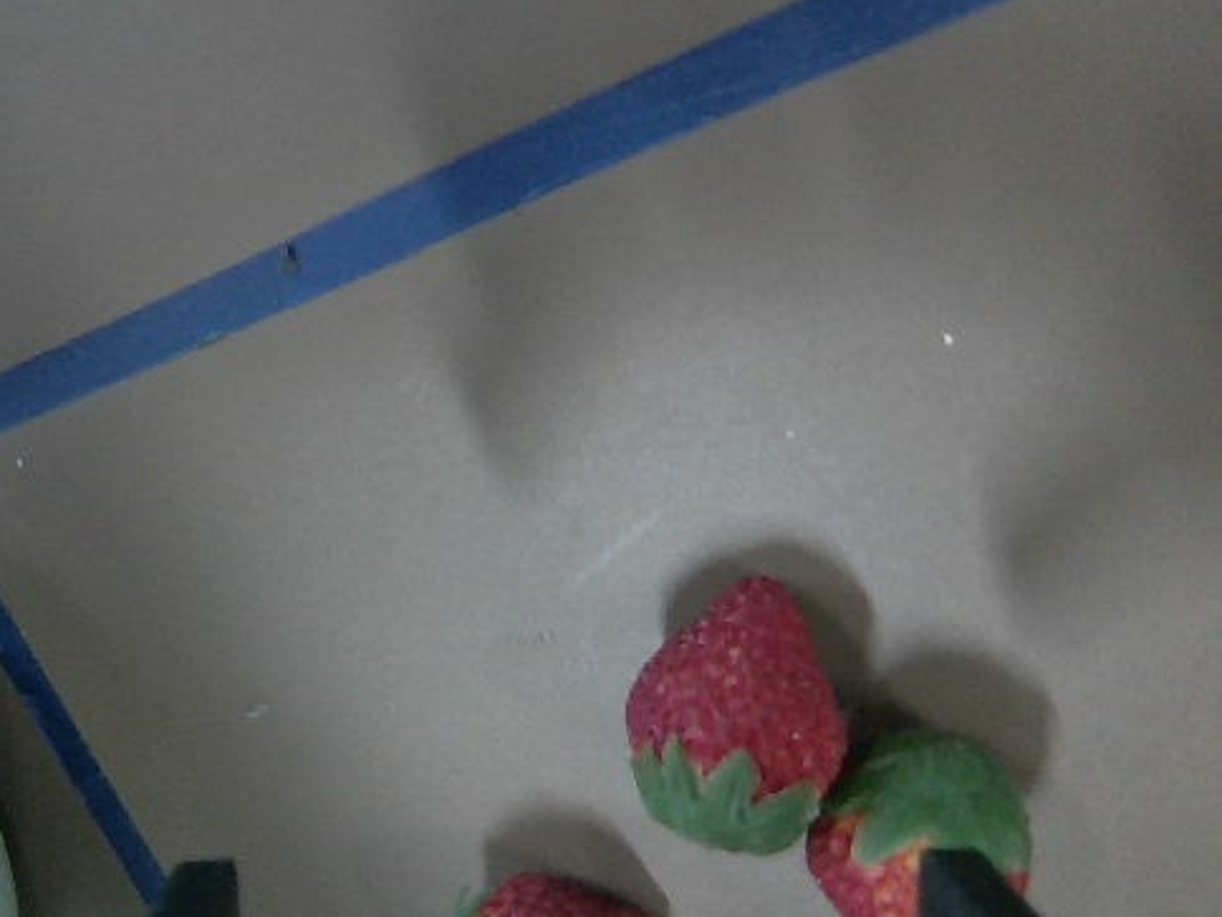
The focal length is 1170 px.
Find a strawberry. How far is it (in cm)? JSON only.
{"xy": [735, 726], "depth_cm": 16.4}
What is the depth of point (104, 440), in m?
0.21
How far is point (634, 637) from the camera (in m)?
0.19
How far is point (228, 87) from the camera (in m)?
0.18
